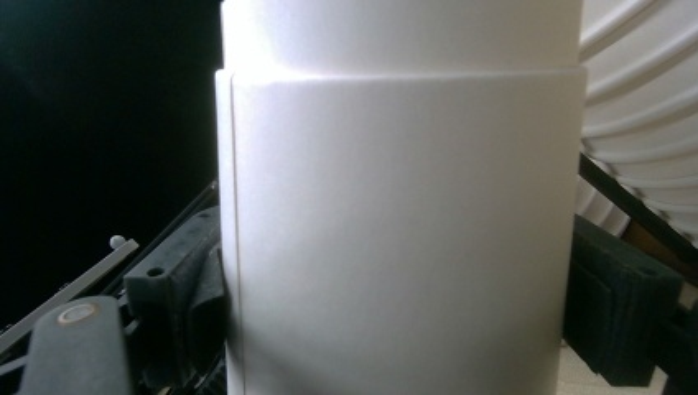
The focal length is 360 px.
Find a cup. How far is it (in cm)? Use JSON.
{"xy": [395, 204], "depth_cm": 5.5}
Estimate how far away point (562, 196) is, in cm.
6.4
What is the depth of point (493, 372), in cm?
6.5
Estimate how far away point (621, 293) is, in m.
0.065
